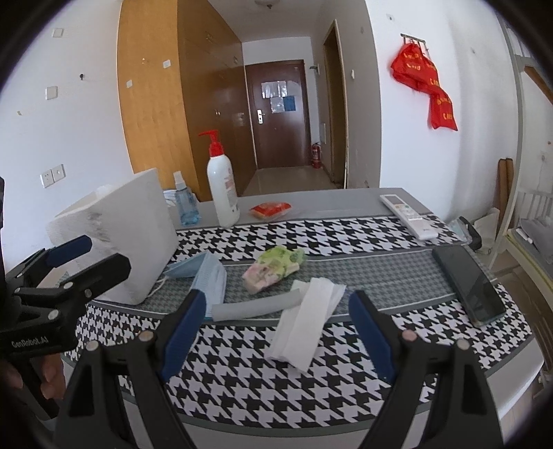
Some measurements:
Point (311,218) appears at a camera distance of 42 centimetres.
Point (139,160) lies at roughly 132 centimetres from the camera.
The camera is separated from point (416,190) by 123 centimetres.
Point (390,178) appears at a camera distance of 121 centimetres.
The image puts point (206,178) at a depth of 156 centimetres.
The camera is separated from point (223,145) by 197 centimetres.
